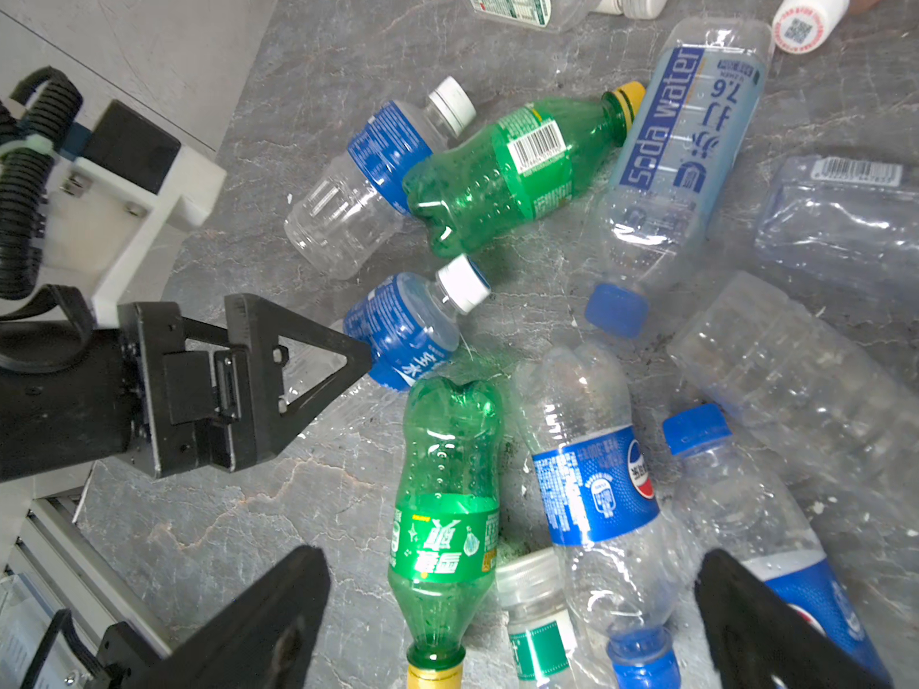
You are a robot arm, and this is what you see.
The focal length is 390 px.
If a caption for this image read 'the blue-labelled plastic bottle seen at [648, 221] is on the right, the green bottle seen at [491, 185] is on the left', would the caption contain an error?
No
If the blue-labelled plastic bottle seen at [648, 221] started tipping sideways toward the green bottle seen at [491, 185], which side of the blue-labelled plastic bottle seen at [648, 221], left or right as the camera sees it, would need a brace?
Left
